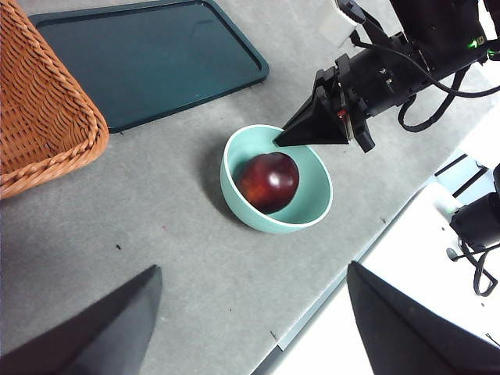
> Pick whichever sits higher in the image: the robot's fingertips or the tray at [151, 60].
In the image, the tray at [151, 60] appears higher than the robot's fingertips.
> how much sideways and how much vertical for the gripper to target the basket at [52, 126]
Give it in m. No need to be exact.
Adjust 0.18 meters left and 0.01 meters up.
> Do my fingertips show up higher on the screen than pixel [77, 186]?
No.
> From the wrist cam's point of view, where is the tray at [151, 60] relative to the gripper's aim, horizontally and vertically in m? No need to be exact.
Move the gripper 0.13 meters left and 0.06 meters up.
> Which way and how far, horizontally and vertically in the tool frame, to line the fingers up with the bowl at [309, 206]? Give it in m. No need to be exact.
The alignment correction needed for the bowl at [309, 206] in the end effector's frame is 0.05 meters right and 0.08 meters down.
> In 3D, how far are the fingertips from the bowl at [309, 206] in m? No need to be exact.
Approximately 0.25 meters.
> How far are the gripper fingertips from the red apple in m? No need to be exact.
Roughly 0.22 meters.
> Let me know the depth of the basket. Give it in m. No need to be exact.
Around 0.31 meters.
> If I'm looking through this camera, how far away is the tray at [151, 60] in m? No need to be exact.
Looks like 0.43 meters.
